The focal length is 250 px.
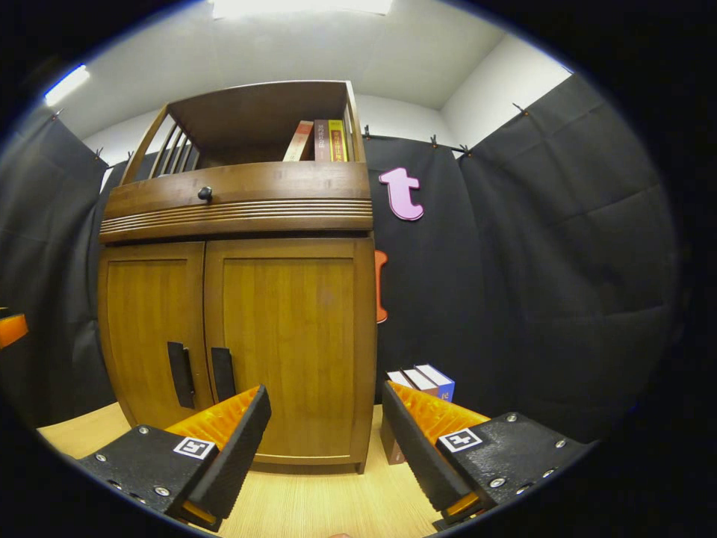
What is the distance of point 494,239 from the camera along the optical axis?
979mm

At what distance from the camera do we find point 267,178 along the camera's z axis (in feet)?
1.23

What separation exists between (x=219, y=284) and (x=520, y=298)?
103.3cm

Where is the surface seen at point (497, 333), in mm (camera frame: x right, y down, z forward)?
(635, 313, 911)

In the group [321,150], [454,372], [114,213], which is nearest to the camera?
[114,213]

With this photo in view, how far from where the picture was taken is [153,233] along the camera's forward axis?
311 mm

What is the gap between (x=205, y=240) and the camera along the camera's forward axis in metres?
0.36

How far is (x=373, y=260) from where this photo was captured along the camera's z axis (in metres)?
0.39

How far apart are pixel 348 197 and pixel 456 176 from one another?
1.00 metres

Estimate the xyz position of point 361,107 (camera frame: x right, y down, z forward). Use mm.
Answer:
(109, -1657, 1725)

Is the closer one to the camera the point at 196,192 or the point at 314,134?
the point at 196,192

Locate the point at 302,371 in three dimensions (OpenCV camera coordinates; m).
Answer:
(-0.084, 0.189, 0.347)

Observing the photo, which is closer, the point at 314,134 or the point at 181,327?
the point at 181,327

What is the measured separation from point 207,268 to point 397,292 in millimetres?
760

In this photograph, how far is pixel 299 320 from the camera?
14.10 inches

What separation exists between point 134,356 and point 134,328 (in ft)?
0.23

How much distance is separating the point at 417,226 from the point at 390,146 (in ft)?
1.75

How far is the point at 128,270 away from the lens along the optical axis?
0.30 metres

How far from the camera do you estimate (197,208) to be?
1.111ft

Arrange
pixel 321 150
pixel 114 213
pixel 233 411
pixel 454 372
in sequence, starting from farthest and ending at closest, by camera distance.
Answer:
pixel 454 372, pixel 321 150, pixel 114 213, pixel 233 411

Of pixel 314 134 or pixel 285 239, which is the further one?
pixel 314 134

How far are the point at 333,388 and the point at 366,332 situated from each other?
0.12m

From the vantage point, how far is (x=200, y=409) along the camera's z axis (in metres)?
0.30
